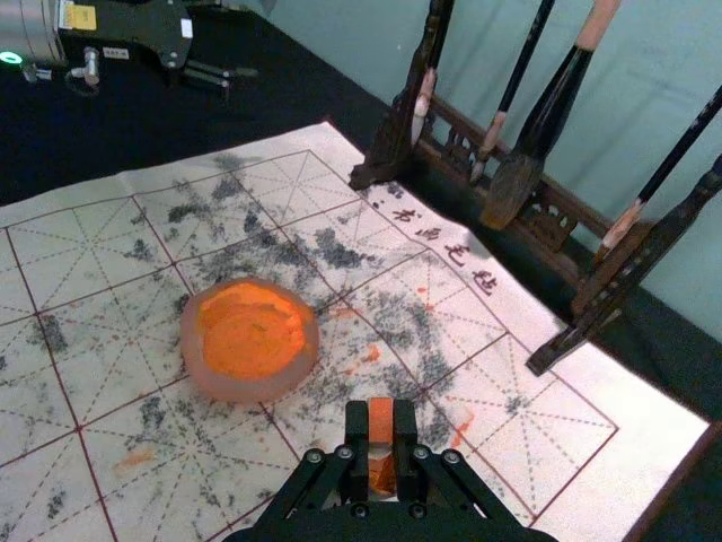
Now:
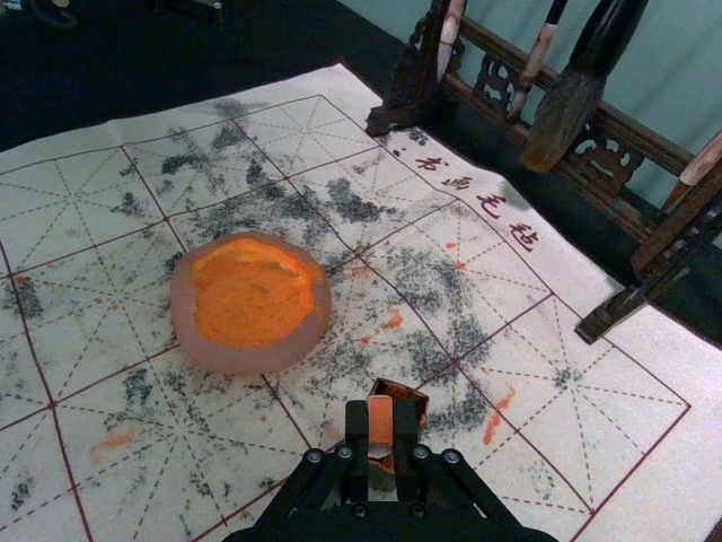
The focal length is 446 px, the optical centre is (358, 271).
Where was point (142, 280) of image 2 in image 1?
[154, 319]
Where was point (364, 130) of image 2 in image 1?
[348, 184]
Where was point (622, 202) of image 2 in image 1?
[562, 256]
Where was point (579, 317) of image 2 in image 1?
[529, 353]
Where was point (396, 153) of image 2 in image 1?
[375, 205]
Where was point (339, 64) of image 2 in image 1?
[325, 123]
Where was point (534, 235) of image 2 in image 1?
[493, 281]
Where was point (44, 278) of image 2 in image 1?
[67, 316]
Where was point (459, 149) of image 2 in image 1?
[430, 202]
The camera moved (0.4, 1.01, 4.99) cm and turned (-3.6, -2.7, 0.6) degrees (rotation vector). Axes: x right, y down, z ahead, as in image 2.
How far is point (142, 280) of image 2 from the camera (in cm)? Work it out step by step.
Match in image 1: (154, 319)
Lens distortion: small
Without the rotation = (154, 319) rotated by (3.6, 2.7, -0.6) degrees = (180, 292)
Disparity in x = 180 - 142 = 38 px
Pixels from centre = 180 - 358 = -178 px
Depth = (focal length · move right - pixels from centre · move ahead) / disparity = (446 · 0.4 - (-178) · 4.99) / 38 = (178.4 - (-888.22)) / 38 = 1066.62 / 38 = 28.1 cm
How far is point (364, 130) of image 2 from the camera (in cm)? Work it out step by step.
Match in image 1: (348, 184)
Lens distortion: small
Without the rotation = (348, 184) rotated by (3.6, 2.7, -0.6) degrees = (368, 155)
Disparity in y = 155 - 130 = 25 px
Pixels from centre = 155 - 271 = -116 px
Depth = (focal length · move down - pixels from centre · move ahead) / disparity = (446 · 1.01 - (-116) · 4.99) / 25 = (450.46 - (-578.84)) / 25 = 1029.3 / 25 = 41.2 cm
